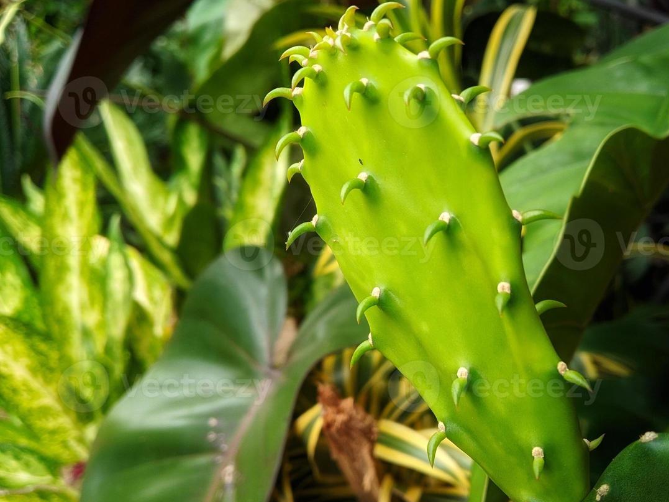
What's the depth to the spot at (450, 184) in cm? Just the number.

20

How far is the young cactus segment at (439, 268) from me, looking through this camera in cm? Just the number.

20

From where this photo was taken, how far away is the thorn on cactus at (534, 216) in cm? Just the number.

21

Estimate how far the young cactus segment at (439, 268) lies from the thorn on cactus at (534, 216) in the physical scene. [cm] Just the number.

3

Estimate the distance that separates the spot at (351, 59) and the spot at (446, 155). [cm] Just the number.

3

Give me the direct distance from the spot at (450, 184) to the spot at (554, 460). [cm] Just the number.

7

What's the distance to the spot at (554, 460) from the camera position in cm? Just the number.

20

